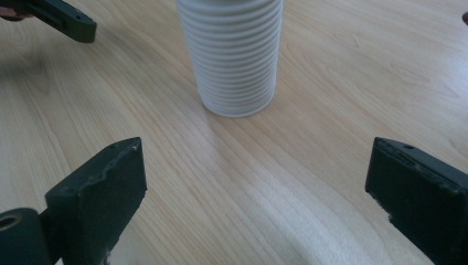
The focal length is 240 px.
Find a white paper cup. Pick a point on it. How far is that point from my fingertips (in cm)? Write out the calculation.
Where the fingertips would meet: pixel (252, 146), depth ≈ 11.2 cm
White paper cup: pixel (231, 28), depth ≈ 14.2 cm
Ahead = object depth - fingertip depth = 14.2 - 11.2 = 3.0 cm
Right of the fingertips ≈ -1.0 cm
Down from the fingertips ≈ -6.8 cm
Total distance = sqrt(ahead^2 + right^2 + down^2) = sqrt(3.0^2 + (-1.0)^2 + (-6.8)^2) = 7.5 cm
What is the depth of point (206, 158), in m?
0.20
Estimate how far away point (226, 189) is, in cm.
17.9
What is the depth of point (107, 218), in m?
0.07
